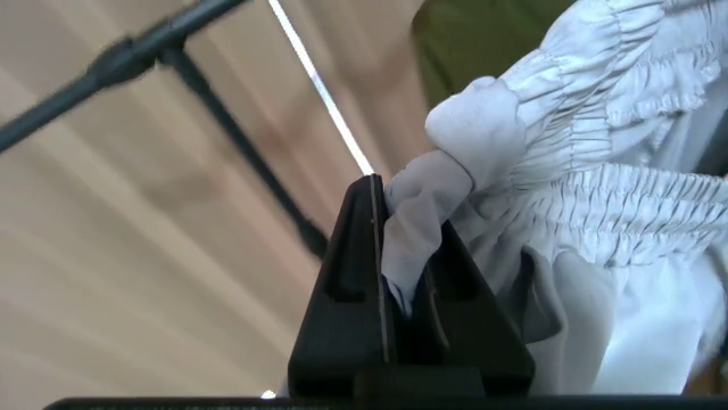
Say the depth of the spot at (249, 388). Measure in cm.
Around 114.1cm
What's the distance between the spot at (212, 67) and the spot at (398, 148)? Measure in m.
Around 0.340m
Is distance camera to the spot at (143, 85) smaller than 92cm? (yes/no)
Yes
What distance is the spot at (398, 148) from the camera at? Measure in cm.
Around 69.3cm
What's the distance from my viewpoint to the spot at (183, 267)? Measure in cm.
Around 77.3cm
